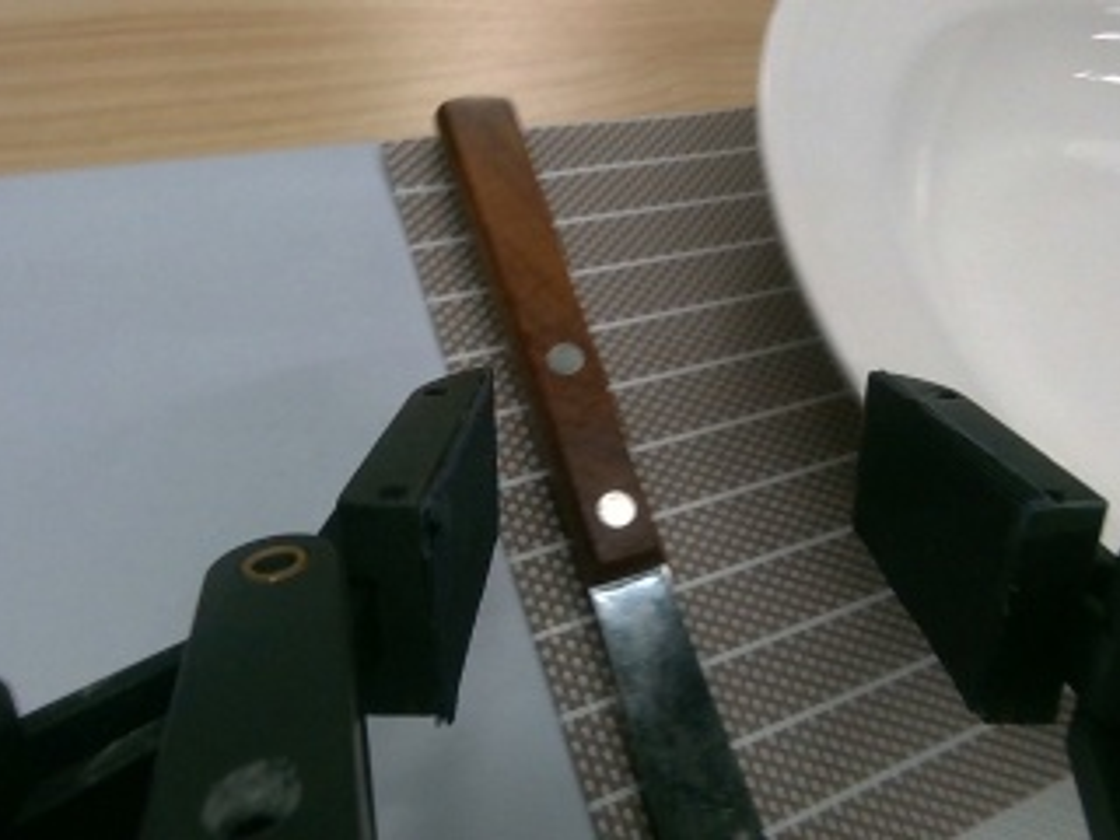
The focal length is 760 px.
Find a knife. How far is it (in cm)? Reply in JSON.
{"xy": [698, 796], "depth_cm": 11.3}
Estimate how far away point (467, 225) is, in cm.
15.2
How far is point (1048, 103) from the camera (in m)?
0.186
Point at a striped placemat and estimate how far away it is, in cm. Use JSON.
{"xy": [873, 761], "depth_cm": 12.2}
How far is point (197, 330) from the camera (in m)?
0.132
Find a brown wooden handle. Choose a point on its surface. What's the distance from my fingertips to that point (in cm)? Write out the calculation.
Where the fingertips would meet: at (669, 433), depth ≈ 11.2 cm
Brown wooden handle: at (600, 495), depth ≈ 12.2 cm
Forward = object depth - fingertip depth = 12.2 - 11.2 = 1.0 cm
Right of the fingertips ≈ -1.0 cm
Down from the fingertips ≈ 1.0 cm
Straight-line distance = √(forward² + right² + down²) = √(1.0² + (-1.0)² + 1.0²) = 1.7 cm
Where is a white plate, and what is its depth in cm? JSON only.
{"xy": [1058, 162], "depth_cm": 18.5}
